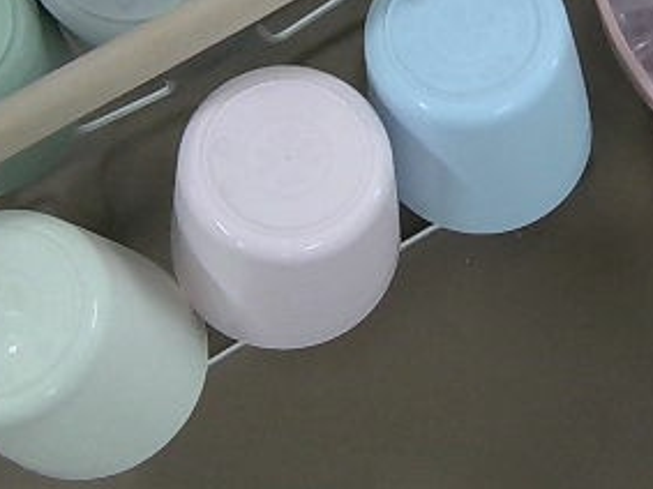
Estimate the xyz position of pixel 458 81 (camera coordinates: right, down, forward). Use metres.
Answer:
(0.035, -0.044, 0.286)

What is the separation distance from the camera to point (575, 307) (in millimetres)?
436

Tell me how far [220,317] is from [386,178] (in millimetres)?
81

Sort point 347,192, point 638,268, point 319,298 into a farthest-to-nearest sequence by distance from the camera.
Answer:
point 638,268, point 319,298, point 347,192

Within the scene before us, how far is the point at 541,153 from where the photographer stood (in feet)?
1.022

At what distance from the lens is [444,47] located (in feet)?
0.946

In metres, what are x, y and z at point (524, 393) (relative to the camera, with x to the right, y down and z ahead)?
(0.080, 0.060, 0.435)

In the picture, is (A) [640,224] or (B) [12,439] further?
(A) [640,224]

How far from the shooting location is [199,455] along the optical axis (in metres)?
0.446

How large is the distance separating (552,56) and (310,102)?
67 mm

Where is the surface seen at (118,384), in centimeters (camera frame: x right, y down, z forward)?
(-5.5, 3.7, 30.8)

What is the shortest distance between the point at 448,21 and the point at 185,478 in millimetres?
235

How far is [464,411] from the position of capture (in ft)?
1.433

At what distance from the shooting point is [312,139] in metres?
0.292

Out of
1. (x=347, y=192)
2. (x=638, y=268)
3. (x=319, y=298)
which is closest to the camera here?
(x=347, y=192)

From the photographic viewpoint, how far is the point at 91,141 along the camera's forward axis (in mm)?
462

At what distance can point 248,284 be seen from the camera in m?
0.308

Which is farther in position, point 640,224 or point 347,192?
point 640,224

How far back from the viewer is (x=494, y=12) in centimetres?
28.8

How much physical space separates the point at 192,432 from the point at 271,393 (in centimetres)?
3.4

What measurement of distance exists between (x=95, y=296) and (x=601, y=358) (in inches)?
8.79

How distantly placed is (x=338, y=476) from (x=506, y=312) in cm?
9.3
